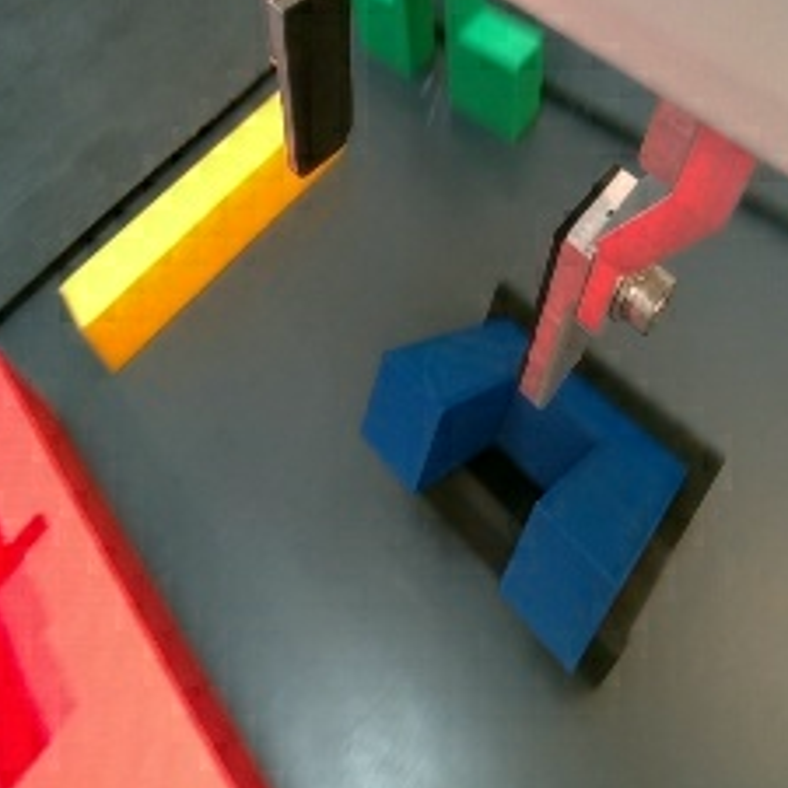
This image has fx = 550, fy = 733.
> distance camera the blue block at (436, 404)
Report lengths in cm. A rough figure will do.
Approximately 20 centimetres.
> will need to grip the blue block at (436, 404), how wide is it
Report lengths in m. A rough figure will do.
Around 0.05 metres across.
